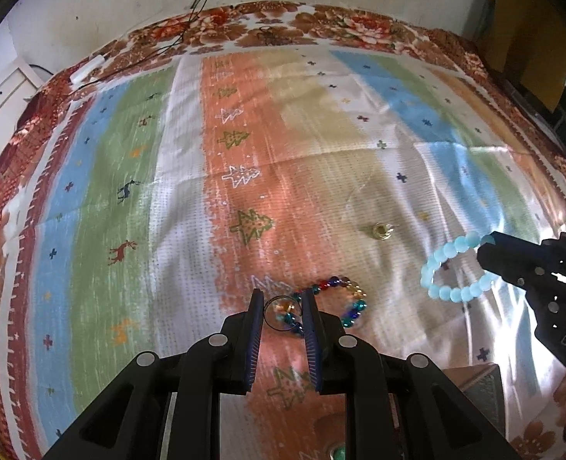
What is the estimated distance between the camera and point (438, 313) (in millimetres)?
182

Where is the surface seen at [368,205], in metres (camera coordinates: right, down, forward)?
(0.090, -0.027, 0.240)

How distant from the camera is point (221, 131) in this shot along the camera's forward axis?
29.4 centimetres

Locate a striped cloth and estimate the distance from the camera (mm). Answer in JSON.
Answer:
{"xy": [185, 200], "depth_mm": 235}

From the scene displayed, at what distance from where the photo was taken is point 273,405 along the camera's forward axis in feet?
0.48

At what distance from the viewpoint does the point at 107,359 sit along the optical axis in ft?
0.48

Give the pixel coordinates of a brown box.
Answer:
(474,386)

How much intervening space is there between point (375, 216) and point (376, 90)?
0.30 m

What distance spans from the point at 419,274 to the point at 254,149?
0.23 m

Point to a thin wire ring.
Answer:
[278, 315]

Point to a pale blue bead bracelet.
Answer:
(456,267)

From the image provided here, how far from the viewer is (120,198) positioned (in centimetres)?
23.3

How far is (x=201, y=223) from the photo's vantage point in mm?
222

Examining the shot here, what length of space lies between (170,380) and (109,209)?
24.9cm

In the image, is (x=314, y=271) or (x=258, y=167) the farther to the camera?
(x=258, y=167)

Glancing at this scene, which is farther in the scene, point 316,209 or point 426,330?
point 316,209

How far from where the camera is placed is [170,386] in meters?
0.06

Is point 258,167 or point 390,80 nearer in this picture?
point 258,167

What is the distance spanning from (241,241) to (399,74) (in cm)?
55.4

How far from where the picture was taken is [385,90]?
374mm

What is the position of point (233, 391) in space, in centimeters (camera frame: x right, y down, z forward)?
(-1.6, 5.1, 6.1)
